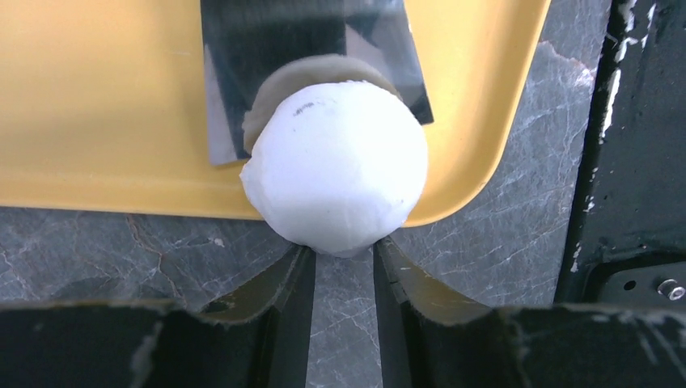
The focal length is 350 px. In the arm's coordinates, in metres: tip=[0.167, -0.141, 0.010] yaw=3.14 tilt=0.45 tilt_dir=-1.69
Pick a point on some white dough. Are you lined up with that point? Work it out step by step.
White dough: pixel (334, 173)
Going straight down, the gripper lands at: (343, 233)
Error right in the picture ≈ -0.003 m
Error up in the picture ≈ 0.040 m
Picture right, in the arm's axes = (cos(yaw), sin(yaw)) = (cos(3.14), sin(3.14)) = (-1.000, 0.002)
Picture up, in the arm's axes = (-sin(yaw), cos(yaw)) = (-0.002, -1.000)
Move = error right × picture right + error up × picture up = -0.003 × (-1.000, 0.002) + 0.040 × (-0.002, -1.000) = (0.003, -0.040) m
Target = tip + move = (0.167, -0.141) + (0.003, -0.040) = (0.170, -0.181) m
Distance to move = √(0.003² + (-0.040)²) = 0.040 m
Lined up (within 0.02 m)? 0.040 ≥ 0.02, so no
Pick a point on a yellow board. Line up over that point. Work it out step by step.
Yellow board: pixel (103, 133)
Going straight down, the gripper lands at: (343, 233)
Error right in the picture ≈ -0.084 m
Error up in the picture ≈ 0.049 m
Picture right, in the arm's axes = (cos(yaw), sin(yaw)) = (cos(3.14), sin(3.14)) = (-1.000, 0.002)
Picture up, in the arm's axes = (-sin(yaw), cos(yaw)) = (-0.002, -1.000)
Move = error right × picture right + error up × picture up = -0.084 × (-1.000, 0.002) + 0.049 × (-0.002, -1.000) = (0.084, -0.049) m
Target = tip + move = (0.167, -0.141) + (0.084, -0.049) = (0.251, -0.190) m
Distance to move = √(0.084² + (-0.049)²) = 0.097 m
Lined up already (within 0.02 m)? 0.097 ≥ 0.02, so no
